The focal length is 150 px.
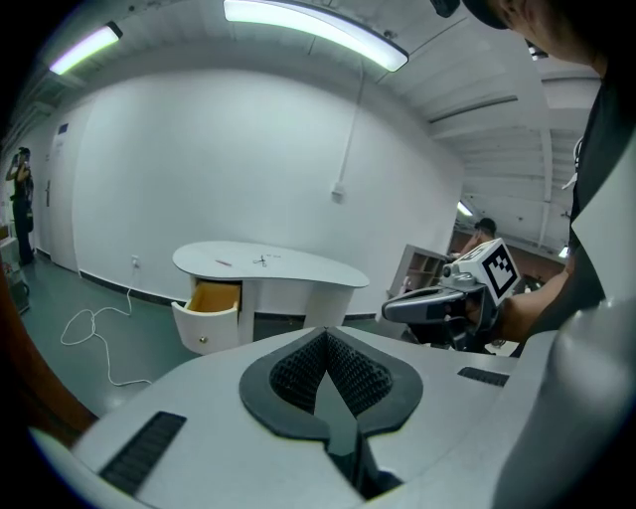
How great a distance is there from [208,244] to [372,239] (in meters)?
1.39

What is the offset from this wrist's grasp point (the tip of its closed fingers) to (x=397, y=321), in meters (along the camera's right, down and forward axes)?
(0.090, 0.033, 0.059)

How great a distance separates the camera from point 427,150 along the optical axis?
132.4cm

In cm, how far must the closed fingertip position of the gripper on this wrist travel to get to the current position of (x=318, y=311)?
96.7

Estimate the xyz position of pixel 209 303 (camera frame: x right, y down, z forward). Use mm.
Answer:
(-604, 271, 683)

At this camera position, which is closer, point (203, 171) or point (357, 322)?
point (203, 171)

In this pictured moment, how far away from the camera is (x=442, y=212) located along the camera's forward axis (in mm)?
1659

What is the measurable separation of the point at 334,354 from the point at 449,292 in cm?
17.4

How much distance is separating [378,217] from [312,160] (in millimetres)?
799

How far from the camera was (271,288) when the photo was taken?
1.29 metres

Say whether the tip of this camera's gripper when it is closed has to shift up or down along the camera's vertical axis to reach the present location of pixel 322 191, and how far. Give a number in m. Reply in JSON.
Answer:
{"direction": "up", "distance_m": 0.570}

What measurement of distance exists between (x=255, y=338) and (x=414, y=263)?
183.0 centimetres

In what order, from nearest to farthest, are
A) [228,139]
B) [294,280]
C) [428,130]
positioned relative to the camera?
[294,280], [228,139], [428,130]

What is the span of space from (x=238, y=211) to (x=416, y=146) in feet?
6.27

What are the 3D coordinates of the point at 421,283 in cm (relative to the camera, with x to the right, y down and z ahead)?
(137.3, 40.8, 179.8)

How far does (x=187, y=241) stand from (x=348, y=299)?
134.1cm

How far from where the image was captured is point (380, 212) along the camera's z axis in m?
1.39

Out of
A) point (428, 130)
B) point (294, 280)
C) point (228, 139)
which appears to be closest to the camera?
point (294, 280)

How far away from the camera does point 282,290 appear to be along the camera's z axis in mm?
1323

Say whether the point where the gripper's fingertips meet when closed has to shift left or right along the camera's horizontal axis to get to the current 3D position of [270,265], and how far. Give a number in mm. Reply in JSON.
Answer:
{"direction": "left", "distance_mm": 286}

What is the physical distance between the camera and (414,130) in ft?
3.97

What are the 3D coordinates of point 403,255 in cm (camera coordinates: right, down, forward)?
(96.8, 2.5, 161.7)

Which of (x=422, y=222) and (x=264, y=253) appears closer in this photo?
(x=264, y=253)

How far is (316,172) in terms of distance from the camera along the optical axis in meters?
1.12

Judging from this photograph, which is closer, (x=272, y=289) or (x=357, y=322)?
(x=272, y=289)

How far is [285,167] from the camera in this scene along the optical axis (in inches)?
41.46

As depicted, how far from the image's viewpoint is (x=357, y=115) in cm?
104.1
